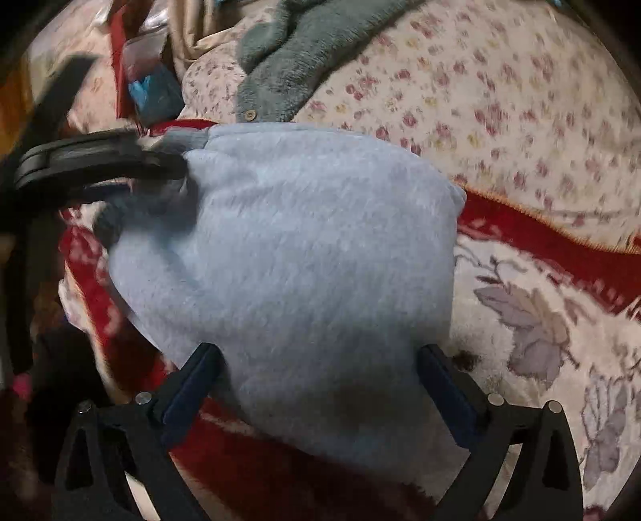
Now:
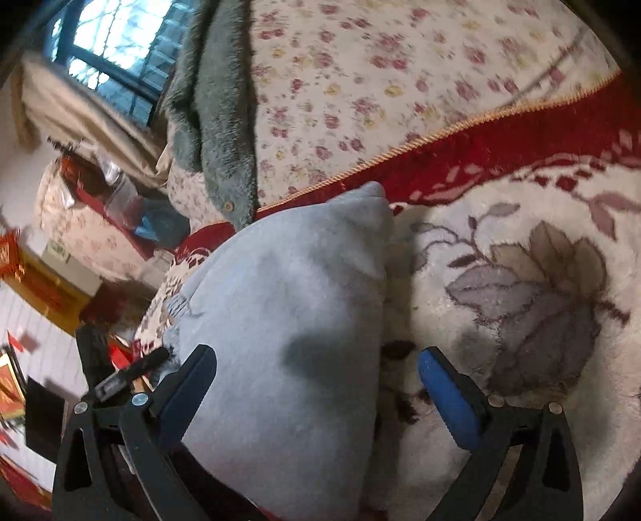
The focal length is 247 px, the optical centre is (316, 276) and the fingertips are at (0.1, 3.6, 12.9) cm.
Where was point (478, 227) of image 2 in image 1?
[499, 265]
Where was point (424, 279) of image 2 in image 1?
[455, 276]
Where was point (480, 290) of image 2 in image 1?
[501, 302]
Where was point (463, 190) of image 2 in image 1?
[487, 238]
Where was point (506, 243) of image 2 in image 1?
[517, 286]
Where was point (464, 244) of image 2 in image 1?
[488, 270]
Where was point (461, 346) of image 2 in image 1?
[488, 332]
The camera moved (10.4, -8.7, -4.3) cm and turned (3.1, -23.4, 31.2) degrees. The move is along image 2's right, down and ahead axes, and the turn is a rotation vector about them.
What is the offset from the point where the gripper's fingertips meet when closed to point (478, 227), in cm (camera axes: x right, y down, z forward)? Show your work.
In image 1: (499, 265)
Lens distortion: too large to triangulate
Depth ≈ 17.6 cm
Right of the camera ≈ 13.9 cm
Down from the camera ≈ -4.2 cm
From the fingertips = (right, down, depth) - fingertips = (13.9, -4.2, 17.6) - (0.1, 3.6, 12.9) = (13.8, -7.8, 4.7) cm
Between the fingers? no
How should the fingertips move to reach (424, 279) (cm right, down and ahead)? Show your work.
In image 1: (455, 276)
Lens distortion: too large to triangulate
Depth ≈ 19.5 cm
Right of the camera ≈ 9.1 cm
Down from the camera ≈ 0.3 cm
From the fingertips = (right, down, depth) - fingertips = (9.1, 0.3, 19.5) - (0.1, 3.6, 12.9) = (9.0, -3.3, 6.6) cm
Between the fingers? no
